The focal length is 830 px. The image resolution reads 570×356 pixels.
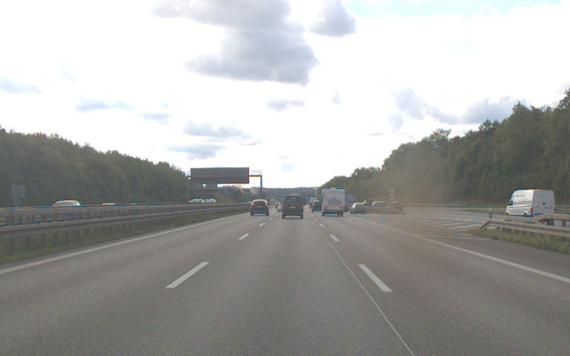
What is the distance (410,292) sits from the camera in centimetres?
1388

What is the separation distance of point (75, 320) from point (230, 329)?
2033mm

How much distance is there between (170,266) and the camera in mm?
18779

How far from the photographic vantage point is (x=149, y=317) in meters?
10.8

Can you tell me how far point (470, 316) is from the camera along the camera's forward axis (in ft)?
35.8

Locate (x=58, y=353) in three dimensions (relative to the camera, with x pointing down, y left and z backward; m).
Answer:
(1.66, 2.24, -8.28)

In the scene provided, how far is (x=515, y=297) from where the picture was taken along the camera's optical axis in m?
13.3

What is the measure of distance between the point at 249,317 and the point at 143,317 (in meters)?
1.38

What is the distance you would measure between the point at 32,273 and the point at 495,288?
30.3ft

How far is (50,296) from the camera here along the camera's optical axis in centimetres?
1304

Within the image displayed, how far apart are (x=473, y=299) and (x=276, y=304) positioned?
324 cm

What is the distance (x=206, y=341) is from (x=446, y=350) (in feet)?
8.38

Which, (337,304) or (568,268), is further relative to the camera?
(568,268)

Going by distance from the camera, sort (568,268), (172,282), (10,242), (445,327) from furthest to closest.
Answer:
(10,242) → (568,268) → (172,282) → (445,327)

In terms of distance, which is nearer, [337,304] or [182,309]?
[182,309]

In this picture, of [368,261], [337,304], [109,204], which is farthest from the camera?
[109,204]

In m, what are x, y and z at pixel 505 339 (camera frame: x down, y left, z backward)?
(1.72, -2.47, -9.15)

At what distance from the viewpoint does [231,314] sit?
11.1 m

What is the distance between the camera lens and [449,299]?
42.6ft

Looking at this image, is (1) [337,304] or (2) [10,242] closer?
(1) [337,304]

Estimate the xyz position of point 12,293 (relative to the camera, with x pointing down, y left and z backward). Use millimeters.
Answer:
(1777, 4381, -13487)

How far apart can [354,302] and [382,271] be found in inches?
225

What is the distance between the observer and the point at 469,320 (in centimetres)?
1075
